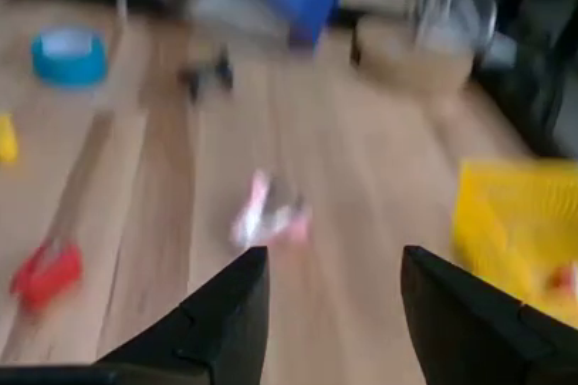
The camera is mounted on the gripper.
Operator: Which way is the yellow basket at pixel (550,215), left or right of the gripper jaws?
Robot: right
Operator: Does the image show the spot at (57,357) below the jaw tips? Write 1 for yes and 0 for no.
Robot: 1
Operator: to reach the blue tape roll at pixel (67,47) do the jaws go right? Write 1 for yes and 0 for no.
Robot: 0
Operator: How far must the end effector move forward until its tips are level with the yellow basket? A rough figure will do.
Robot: ~23 centimeters
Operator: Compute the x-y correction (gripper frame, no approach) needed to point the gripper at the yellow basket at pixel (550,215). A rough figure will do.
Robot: 18 centimeters to the right and 9 centimeters down
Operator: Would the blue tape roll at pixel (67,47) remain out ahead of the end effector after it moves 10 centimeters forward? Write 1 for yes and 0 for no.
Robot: 1
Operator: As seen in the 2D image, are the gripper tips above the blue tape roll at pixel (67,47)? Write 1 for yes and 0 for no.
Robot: 0
